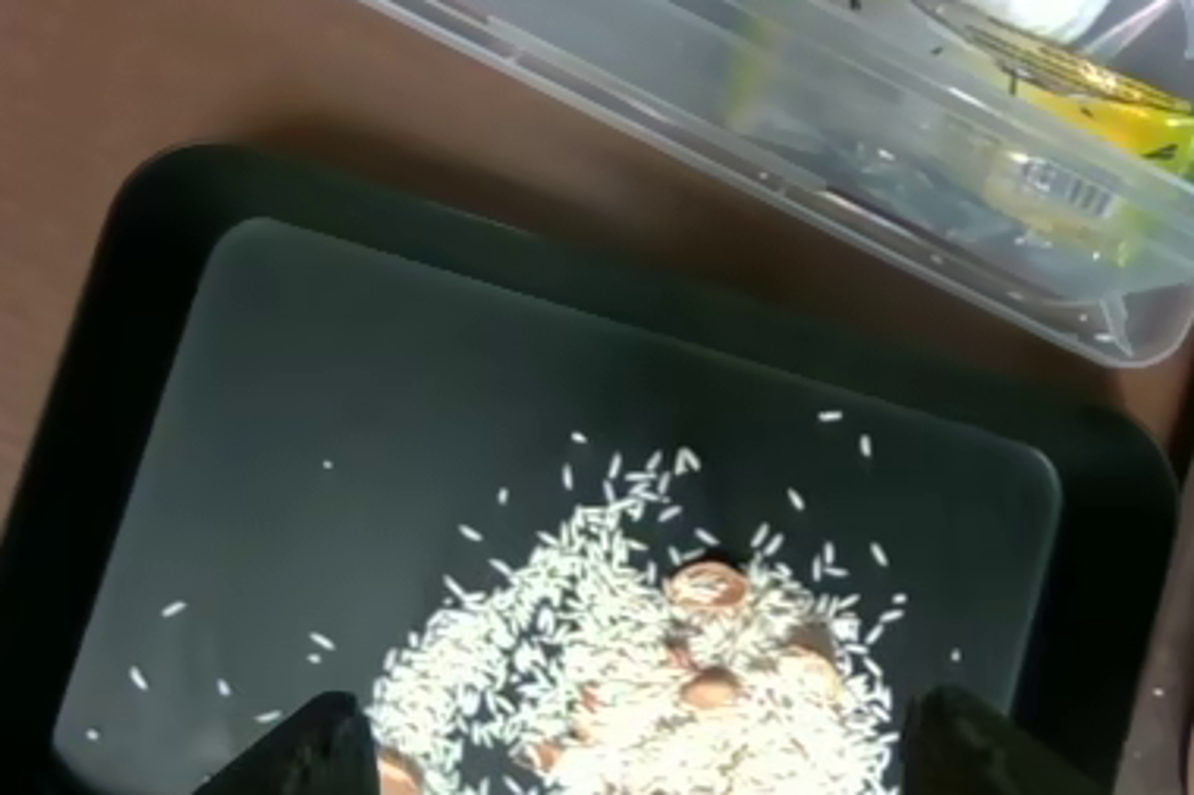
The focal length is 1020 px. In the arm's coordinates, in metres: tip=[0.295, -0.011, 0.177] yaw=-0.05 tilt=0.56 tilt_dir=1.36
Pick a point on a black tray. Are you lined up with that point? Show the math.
Black tray: at (347, 359)
Spot straight below the gripper: (554, 569)
Gap right in the picture ≈ -0.057 m
Gap up in the picture ≈ 0.056 m
Picture right, in the arm's axes = (cos(yaw), sin(yaw)) = (cos(-0.05), sin(-0.05)) = (0.999, -0.050)
Picture up, in the arm's axes = (-sin(yaw), cos(yaw)) = (0.050, 0.999)
Move = gap right · picture right + gap up · picture up = -0.057 · (0.999, -0.050) + 0.056 · (0.050, 0.999) = (-0.054, 0.059) m
New position = tip + move = (0.295, -0.011) + (-0.054, 0.059) = (0.241, 0.048) m
Length of the move = √((-0.054)² + 0.059²) = 0.080 m
Lined up (within 0.02 m)? 0.080 ≥ 0.02, so no
